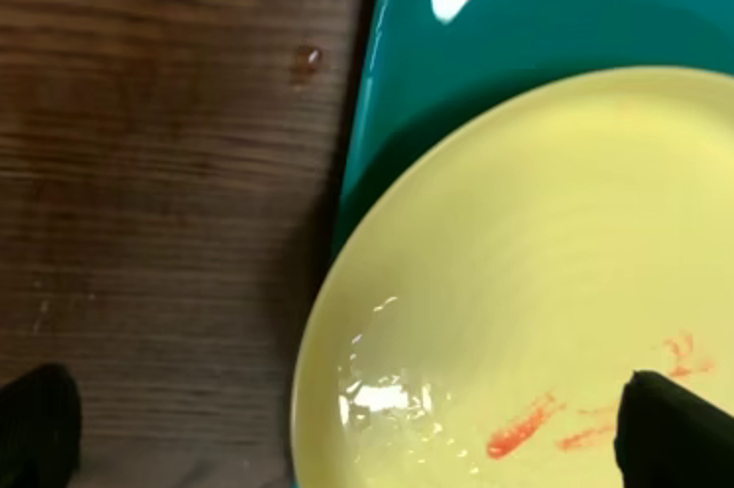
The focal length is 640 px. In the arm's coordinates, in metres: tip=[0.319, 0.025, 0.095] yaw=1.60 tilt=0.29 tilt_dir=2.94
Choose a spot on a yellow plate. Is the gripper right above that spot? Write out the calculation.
Yellow plate: pixel (636, 229)
Spot straight below the gripper: (324, 226)
Offset right in the picture ~ 0.095 m
Offset up in the picture ~ 0.000 m
Picture right, in the arm's axes = (cos(yaw), sin(yaw)) = (cos(1.60), sin(1.60)) = (-0.029, 1.000)
Picture up, in the arm's axes = (-sin(yaw), cos(yaw)) = (-1.000, -0.029)
Move = offset right * picture right + offset up * picture up = 0.095 * (-0.029, 1.000) + 0.000 * (-1.000, -0.029) = (-0.003, 0.095) m
Goal = tip + move = (0.319, 0.025) + (-0.003, 0.095) = (0.316, 0.120) m
Length of the move = sqrt((-0.003)**2 + 0.095**2) = 0.095 m
Lined up (within 0.02 m)? 0.095 >= 0.02, so no
